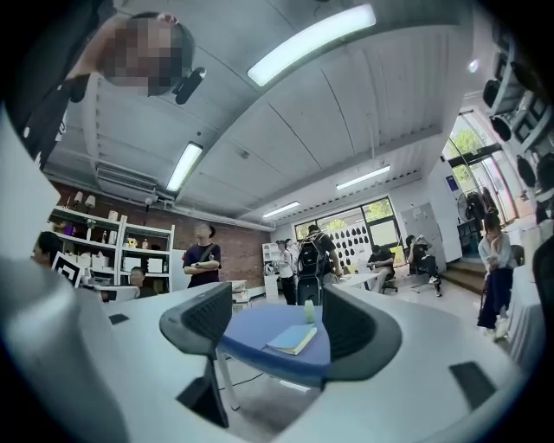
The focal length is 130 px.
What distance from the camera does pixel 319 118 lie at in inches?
59.85

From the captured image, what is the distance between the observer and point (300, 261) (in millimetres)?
1568

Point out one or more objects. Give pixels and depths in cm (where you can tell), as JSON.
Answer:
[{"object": "notebook", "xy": [293, 339]}, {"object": "blue table", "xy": [250, 333], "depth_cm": 56.3}, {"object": "small green cup", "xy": [310, 312], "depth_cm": 63.0}]

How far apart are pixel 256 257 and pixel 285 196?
2718mm

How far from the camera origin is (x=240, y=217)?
4.244m

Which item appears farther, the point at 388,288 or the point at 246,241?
the point at 246,241

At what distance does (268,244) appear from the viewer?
4.933m

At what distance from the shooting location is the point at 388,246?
3.272 metres

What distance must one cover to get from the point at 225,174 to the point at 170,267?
216.3 centimetres

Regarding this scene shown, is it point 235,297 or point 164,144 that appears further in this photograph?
point 235,297

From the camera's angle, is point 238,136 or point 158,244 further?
point 158,244

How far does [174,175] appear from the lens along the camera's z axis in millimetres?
1720

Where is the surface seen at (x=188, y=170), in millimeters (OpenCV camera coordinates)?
(-1294, -742, 1693)

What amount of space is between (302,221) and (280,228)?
1.018 metres

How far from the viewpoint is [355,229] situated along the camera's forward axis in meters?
3.981

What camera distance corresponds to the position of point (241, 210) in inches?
168.14

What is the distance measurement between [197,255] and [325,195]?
3669 mm

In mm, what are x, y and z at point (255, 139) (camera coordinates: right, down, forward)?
(-286, -1225, 1820)
